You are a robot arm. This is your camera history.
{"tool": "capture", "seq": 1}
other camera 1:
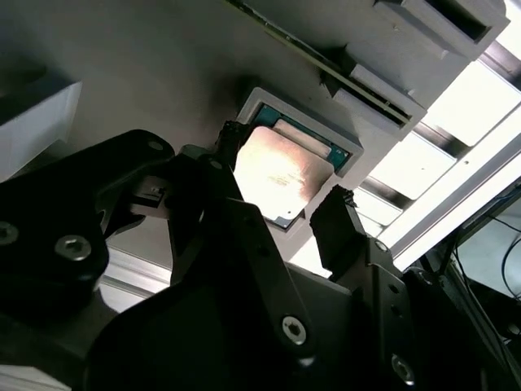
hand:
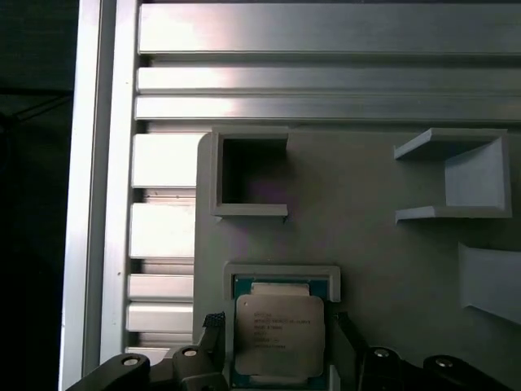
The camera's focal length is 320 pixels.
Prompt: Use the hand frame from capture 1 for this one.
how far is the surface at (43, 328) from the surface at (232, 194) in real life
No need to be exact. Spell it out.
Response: Forty-six inches

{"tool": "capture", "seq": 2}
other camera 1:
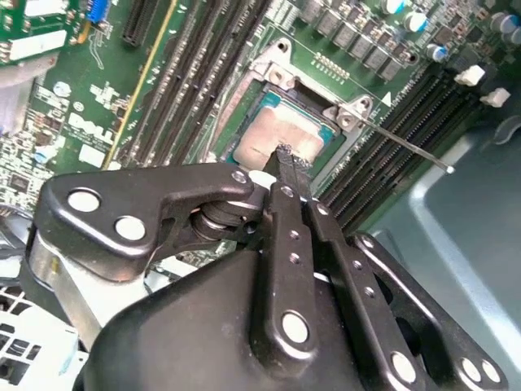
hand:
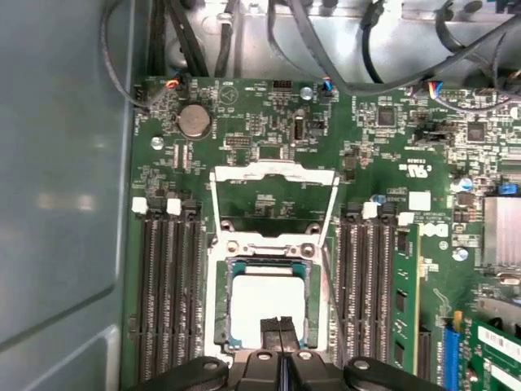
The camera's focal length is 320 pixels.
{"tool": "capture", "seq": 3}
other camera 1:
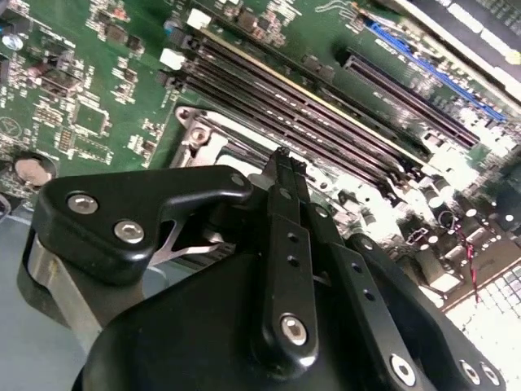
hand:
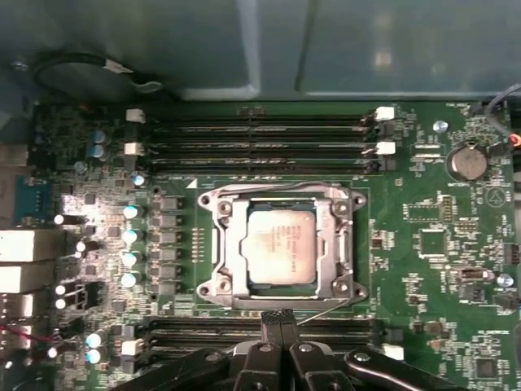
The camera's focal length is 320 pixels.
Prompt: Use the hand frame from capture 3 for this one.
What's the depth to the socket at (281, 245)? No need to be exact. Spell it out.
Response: Eight inches

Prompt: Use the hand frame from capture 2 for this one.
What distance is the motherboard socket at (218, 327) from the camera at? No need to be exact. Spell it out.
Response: Eight inches

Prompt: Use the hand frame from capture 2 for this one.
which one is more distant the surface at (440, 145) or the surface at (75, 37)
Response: The surface at (440, 145)

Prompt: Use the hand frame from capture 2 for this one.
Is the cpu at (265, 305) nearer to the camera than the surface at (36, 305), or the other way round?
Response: The surface at (36, 305)

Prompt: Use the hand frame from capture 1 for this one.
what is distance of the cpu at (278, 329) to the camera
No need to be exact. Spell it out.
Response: Six inches

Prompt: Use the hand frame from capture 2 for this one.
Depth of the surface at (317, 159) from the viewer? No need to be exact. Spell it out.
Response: Eight inches

